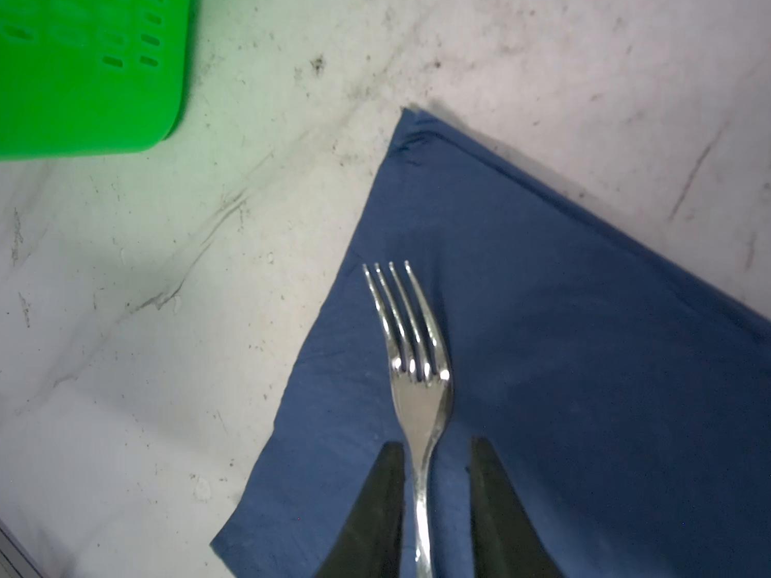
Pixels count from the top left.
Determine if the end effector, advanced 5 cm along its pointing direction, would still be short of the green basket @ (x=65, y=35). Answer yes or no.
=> yes
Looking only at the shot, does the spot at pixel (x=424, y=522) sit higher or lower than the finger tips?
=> lower
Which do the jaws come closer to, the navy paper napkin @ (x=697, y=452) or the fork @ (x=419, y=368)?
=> the fork
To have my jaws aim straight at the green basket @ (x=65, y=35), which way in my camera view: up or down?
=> up
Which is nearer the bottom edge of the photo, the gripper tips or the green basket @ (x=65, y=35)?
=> the gripper tips
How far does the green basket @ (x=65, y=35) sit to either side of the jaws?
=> left: 11.5 cm
